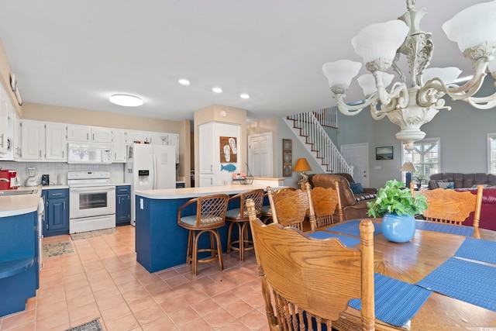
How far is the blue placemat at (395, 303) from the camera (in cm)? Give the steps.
Edges: (348, 304), (432, 291)
Physical size ≈ 28.3 cm
Size in the image = √((432 − 348)² + (304 − 291)²) = 85 px
Focal length ≈ 240 px
Depth = focal length × physical size ÷ size in the image = 240 × 28.3 ÷ 85 = 79.9 cm
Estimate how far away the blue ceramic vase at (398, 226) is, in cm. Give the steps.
Edges: (381, 228), (415, 228)
Physical size ≈ 19.7 cm
Size in the image = 415 − 381 = 34 px
Depth = focal length × physical size ÷ size in the image = 240 × 19.7 ÷ 34 = 139.1 cm
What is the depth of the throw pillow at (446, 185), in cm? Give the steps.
Edges: (438, 185), (454, 185)
Physical size ≈ 35.4 cm
Size in the image = 454 − 438 = 16 px
Depth = focal length × physical size ÷ size in the image = 240 × 35.4 ÷ 16 = 531.0 cm
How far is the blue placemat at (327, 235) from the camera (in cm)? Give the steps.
Edges: (311, 233), (359, 243)
Physical size ≈ 30.2 cm
Size in the image = √((359 − 311)² + (243 − 233)²) = 49 px
Depth = focal length × physical size ÷ size in the image = 240 × 30.2 ÷ 49 = 147.9 cm
